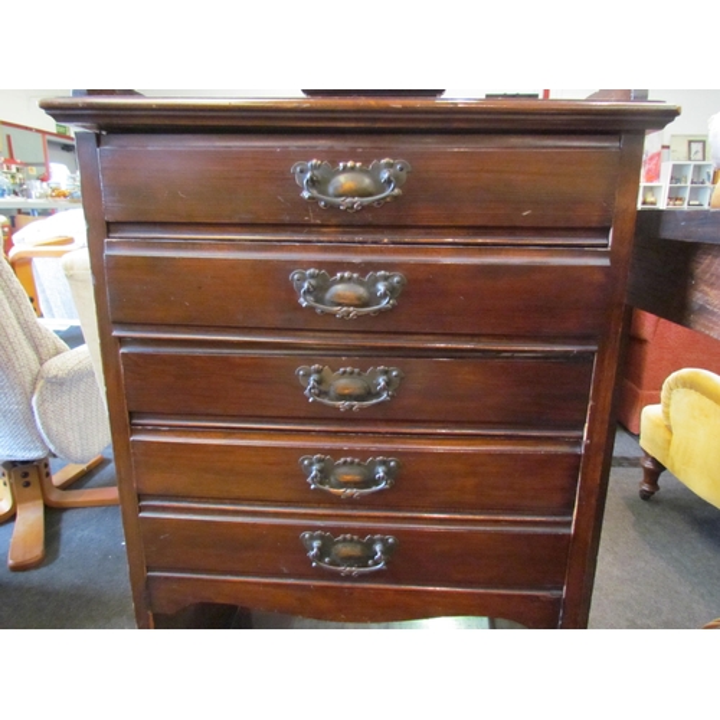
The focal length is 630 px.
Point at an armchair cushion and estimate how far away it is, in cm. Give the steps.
Pixel: (71, 406)
Edge pixels: (62, 353), (79, 461)
Apparent size = √((79 - 62)² + (461 - 353)²) = 109 px
Actual size ≈ 17.5 cm
Depth = focal length × actual size / apparent size = 630 × 17.5 / 109 = 101.1 cm
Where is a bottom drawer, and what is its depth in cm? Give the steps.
Pixel: (353, 549)
Edge pixels: (143, 537), (566, 558)
Apparent size = √((566 - 143)² + (558 - 537)²) = 424 px
Actual size ≈ 42.8 cm
Depth = focal length × actual size / apparent size = 630 × 42.8 / 424 = 63.6 cm
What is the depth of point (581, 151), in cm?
53.6
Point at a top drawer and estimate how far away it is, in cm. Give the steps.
Pixel: (419, 203)
Edge pixels: (104, 177), (614, 182)
Apparent size = √((614 - 104)² + (182 - 177)²) = 510 px
Actual size ≈ 44.4 cm
Depth = focal length × actual size / apparent size = 630 × 44.4 / 510 = 54.8 cm
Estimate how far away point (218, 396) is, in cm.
60.6
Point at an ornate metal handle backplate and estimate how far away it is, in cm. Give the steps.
Pixel: (350, 183)
Edge pixels: (298, 183), (403, 182)
Apparent size = √((403 - 298)² + (183 - 182)²) = 105 px
Actual size ≈ 9.1 cm
Depth = focal length × actual size / apparent size = 630 × 9.1 / 105 = 54.6 cm
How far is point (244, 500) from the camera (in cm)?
63.6
